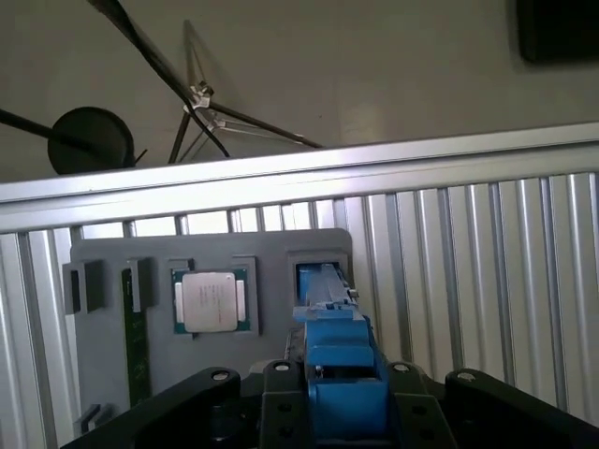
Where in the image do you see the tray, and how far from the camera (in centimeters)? (272,247), 28cm
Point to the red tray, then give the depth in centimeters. Red tray not found.
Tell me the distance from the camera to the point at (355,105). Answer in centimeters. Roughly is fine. 112cm.
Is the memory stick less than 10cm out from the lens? No.
